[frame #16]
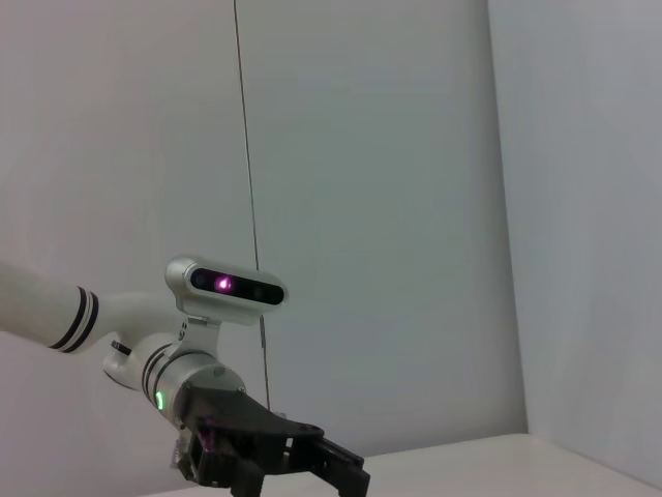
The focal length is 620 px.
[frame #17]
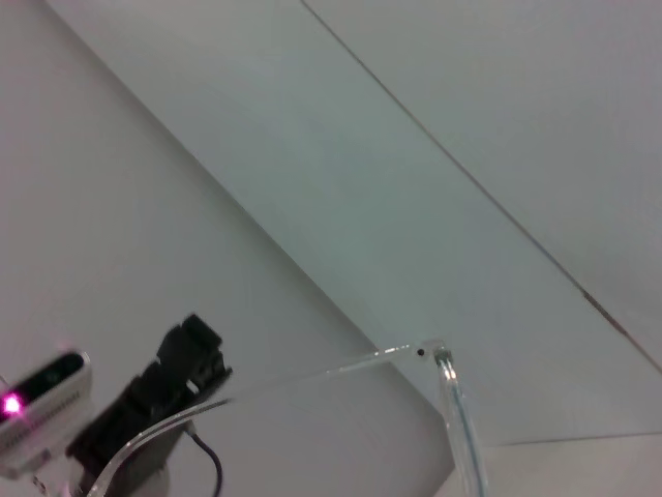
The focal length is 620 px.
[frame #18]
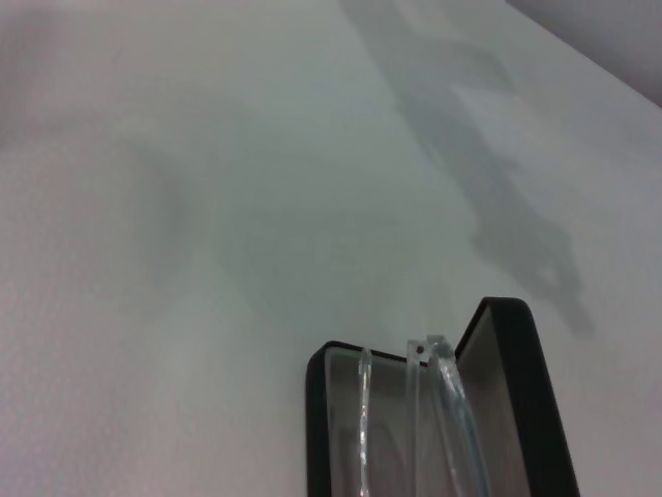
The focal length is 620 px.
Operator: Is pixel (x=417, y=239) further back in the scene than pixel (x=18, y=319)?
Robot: yes
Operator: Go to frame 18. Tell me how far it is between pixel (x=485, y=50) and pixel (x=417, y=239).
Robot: around 251 mm
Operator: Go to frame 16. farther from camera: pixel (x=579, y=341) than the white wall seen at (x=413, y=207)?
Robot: no
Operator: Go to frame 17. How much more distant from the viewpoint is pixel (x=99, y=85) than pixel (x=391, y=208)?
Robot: around 203 mm
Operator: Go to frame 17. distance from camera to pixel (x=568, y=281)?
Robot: around 460 mm
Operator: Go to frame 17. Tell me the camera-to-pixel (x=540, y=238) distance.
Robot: around 452 mm
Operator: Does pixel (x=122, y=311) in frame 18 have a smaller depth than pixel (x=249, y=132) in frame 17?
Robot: yes
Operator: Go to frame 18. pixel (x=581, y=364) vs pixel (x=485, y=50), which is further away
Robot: pixel (x=485, y=50)
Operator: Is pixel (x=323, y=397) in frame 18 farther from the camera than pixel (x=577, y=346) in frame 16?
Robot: no
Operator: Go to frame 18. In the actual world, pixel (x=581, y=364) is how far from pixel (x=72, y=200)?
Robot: around 286 mm
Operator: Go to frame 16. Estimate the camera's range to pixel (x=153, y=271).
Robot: around 743 mm
